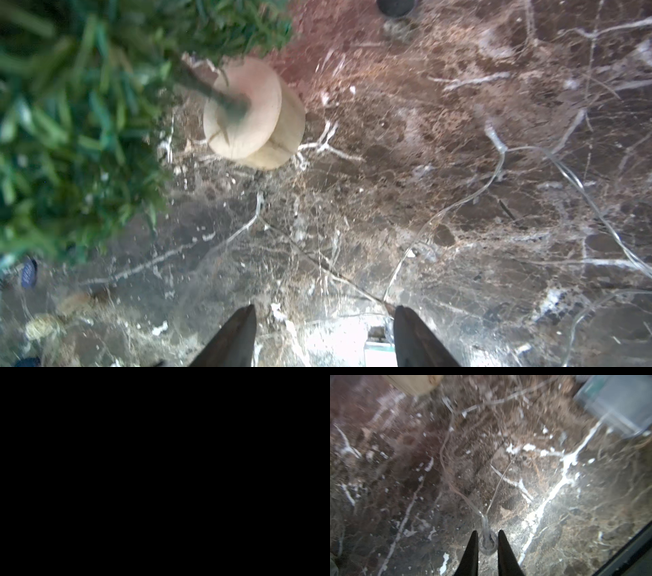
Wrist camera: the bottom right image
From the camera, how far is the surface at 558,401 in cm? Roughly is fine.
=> Roughly 15 cm.
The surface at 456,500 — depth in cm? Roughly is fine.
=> Roughly 16 cm.
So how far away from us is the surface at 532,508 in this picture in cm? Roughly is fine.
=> Roughly 15 cm.
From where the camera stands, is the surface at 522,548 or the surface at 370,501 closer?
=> The surface at 522,548.
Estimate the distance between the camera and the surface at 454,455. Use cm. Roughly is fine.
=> Roughly 16 cm.
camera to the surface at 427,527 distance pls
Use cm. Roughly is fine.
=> Roughly 17 cm.
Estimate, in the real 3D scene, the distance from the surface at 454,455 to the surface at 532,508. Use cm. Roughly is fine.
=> Roughly 13 cm.
